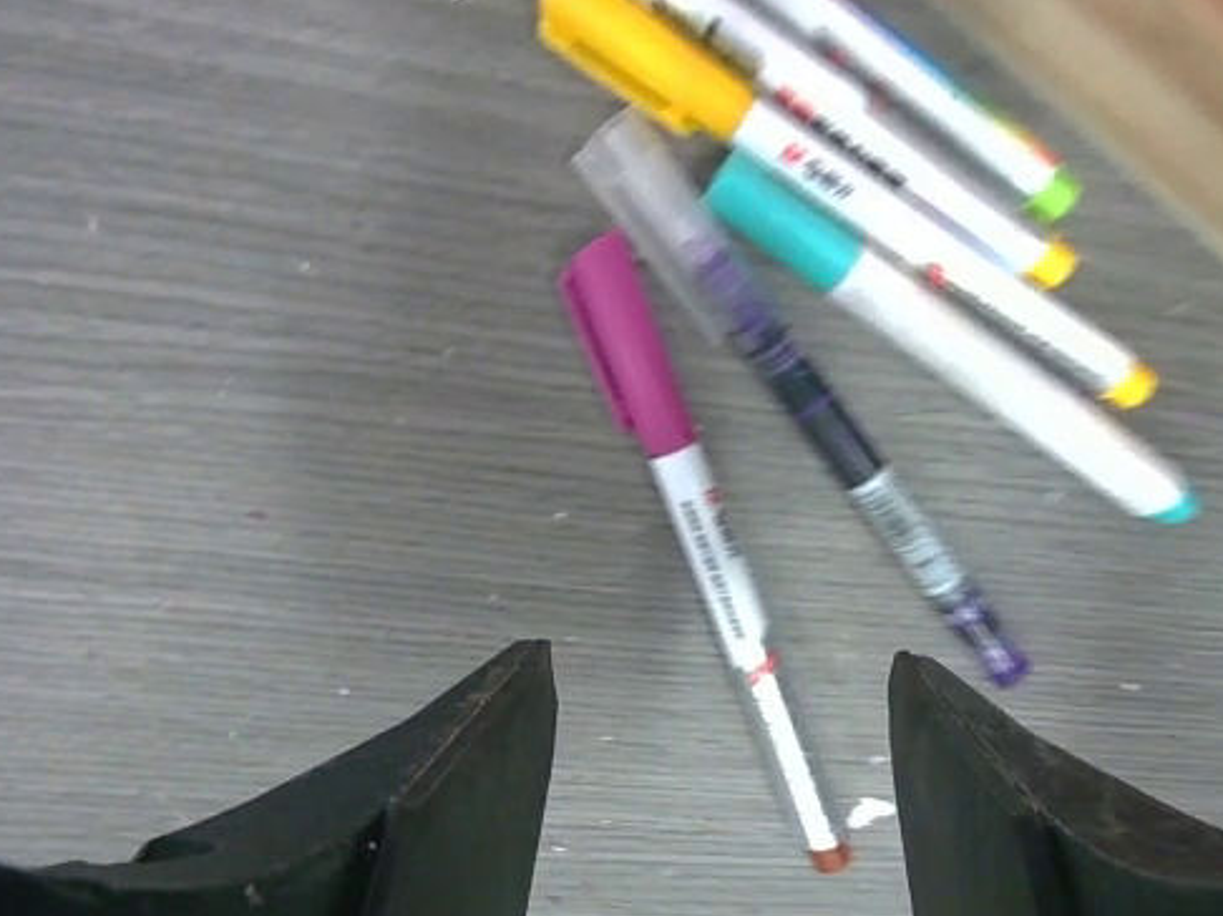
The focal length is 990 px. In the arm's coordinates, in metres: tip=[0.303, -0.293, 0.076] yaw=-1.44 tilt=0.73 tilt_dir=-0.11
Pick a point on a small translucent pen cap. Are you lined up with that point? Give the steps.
Small translucent pen cap: pixel (627, 164)
Going straight down, the gripper lands at: (663, 588)
Gap right in the image: about -0.007 m
Gap up in the image: about 0.083 m
Image right, in the arm's axes = (cos(yaw), sin(yaw)) = (cos(-1.44), sin(-1.44)) = (0.130, -0.991)
Image up, in the arm's axes = (-sin(yaw), cos(yaw)) = (0.991, 0.130)
Move = gap right * image right + gap up * image up = -0.007 * (0.130, -0.991) + 0.083 * (0.991, 0.130) = (0.081, 0.018) m
Target = tip + move = (0.303, -0.293) + (0.081, 0.018) = (0.384, -0.275) m
Distance to move = sqrt(0.081^2 + 0.018^2) = 0.083 m
Lined up (within 0.02 m)? 0.083 >= 0.02, so no
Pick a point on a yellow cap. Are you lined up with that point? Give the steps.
Yellow cap: pixel (635, 51)
Going straight down, the gripper lands at: (663, 588)
Gap right in the image: about -0.007 m
Gap up in the image: about 0.100 m
Image right, in the arm's axes = (cos(yaw), sin(yaw)) = (cos(-1.44), sin(-1.44)) = (0.130, -0.991)
Image up, in the arm's axes = (-sin(yaw), cos(yaw)) = (0.991, 0.130)
Move = gap right * image right + gap up * image up = -0.007 * (0.130, -0.991) + 0.100 * (0.991, 0.130) = (0.098, 0.020) m
Target = tip + move = (0.303, -0.293) + (0.098, 0.020) = (0.401, -0.273) m
Distance to move = sqrt(0.098^2 + 0.020^2) = 0.100 m
Lined up (within 0.02 m)? 0.100 >= 0.02, so no
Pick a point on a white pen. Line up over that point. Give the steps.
White pen: pixel (829, 257)
Going straight down, the gripper lands at: (663, 588)
Gap right in the image: about 0.030 m
Gap up in the image: about 0.067 m
Image right, in the arm's axes = (cos(yaw), sin(yaw)) = (cos(-1.44), sin(-1.44)) = (0.130, -0.991)
Image up, in the arm's axes = (-sin(yaw), cos(yaw)) = (0.991, 0.130)
Move = gap right * image right + gap up * image up = 0.030 * (0.130, -0.991) + 0.067 * (0.991, 0.130) = (0.070, -0.021) m
Target = tip + move = (0.303, -0.293) + (0.070, -0.021) = (0.373, -0.314) m
Distance to move = sqrt(0.070^2 + (-0.021)^2) = 0.073 m
Lined up already (within 0.02 m)? 0.073 >= 0.02, so no
